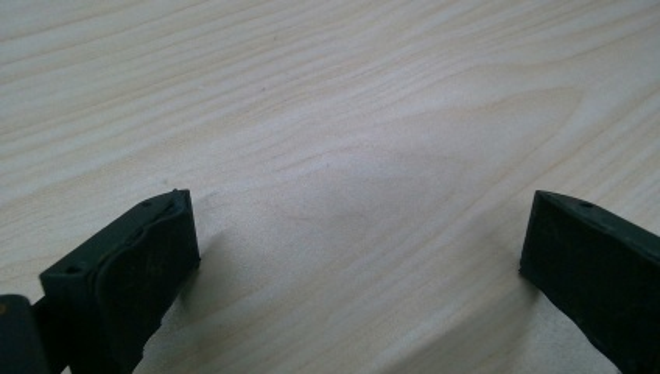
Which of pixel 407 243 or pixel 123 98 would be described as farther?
pixel 123 98

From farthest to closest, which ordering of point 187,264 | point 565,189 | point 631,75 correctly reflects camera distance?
1. point 631,75
2. point 565,189
3. point 187,264

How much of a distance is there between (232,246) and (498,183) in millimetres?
87

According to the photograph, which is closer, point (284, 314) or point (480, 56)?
point (284, 314)

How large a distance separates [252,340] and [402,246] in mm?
49

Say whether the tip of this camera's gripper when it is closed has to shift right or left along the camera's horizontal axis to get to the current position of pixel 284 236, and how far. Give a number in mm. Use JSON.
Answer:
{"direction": "left", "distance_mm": 24}

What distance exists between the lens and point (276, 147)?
116 millimetres

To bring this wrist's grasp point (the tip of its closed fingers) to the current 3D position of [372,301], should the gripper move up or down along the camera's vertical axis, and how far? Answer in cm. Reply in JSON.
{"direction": "down", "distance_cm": 2.4}

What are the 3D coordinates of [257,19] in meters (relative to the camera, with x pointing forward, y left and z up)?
(0.143, 0.031, 0.072)

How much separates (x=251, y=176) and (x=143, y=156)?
3.8cm

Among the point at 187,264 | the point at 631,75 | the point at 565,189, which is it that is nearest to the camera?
the point at 187,264

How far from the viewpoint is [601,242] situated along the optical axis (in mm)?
63

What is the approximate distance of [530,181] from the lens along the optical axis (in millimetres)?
111

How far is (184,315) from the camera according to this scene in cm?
9.3

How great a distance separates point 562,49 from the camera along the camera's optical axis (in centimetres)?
13.7

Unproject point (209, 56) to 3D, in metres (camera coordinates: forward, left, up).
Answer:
(0.134, 0.048, 0.052)

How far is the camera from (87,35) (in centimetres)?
13.9

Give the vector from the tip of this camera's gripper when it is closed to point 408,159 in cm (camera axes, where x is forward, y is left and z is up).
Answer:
(0.0, -1.7, 1.7)

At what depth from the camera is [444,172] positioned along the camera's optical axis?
0.112 m

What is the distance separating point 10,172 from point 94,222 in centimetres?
3.7

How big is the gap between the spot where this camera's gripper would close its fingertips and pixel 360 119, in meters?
0.033

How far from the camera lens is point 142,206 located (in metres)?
0.074

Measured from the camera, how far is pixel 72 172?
0.111 metres

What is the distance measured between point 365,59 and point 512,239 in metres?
0.084

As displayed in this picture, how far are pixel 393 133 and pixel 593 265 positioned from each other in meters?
0.070

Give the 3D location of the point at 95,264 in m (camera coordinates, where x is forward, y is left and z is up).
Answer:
(0.055, 0.039, -0.013)

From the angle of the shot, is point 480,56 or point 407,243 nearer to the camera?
point 407,243
